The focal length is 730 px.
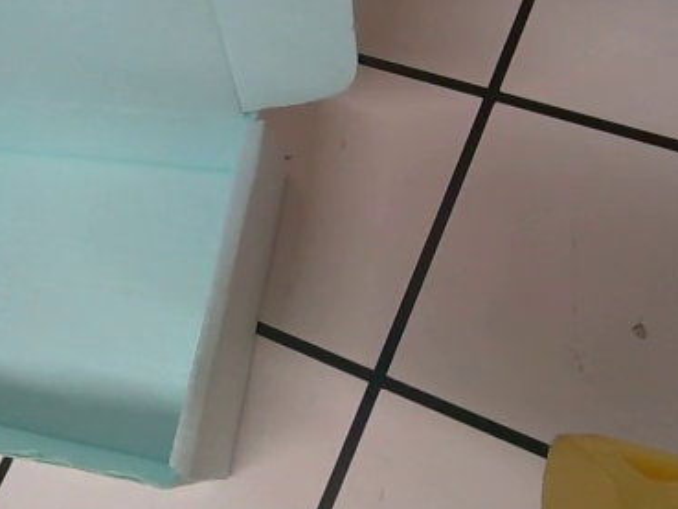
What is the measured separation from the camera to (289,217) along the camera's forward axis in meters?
0.241

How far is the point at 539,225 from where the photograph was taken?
23.0cm

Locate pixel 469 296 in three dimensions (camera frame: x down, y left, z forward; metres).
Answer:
(0.012, -0.039, 0.226)

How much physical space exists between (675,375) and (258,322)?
11.9 centimetres

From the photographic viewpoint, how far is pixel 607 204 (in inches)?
9.04

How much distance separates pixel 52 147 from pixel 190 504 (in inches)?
5.21

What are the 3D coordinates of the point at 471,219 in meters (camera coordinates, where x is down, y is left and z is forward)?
(-0.011, -0.041, 0.233)

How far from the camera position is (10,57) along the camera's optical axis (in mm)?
188

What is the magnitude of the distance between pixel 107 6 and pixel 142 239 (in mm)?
98

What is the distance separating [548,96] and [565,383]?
9.1cm

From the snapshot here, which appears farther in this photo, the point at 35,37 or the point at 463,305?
the point at 463,305

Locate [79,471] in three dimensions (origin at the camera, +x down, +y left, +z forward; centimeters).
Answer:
(6.9, 8.2, 22.5)

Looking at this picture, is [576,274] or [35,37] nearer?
[35,37]

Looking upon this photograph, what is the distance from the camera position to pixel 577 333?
8.66 inches

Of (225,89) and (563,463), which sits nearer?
(563,463)

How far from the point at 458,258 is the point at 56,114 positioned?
0.136 meters

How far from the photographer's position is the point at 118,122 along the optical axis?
0.222 metres

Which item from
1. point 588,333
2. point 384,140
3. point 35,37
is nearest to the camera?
point 35,37

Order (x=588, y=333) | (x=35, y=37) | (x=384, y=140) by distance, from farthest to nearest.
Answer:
(x=384, y=140), (x=588, y=333), (x=35, y=37)

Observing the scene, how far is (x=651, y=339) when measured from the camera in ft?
0.712

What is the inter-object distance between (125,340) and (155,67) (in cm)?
9.6

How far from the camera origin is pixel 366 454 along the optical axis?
0.712ft

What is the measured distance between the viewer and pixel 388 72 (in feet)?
0.825
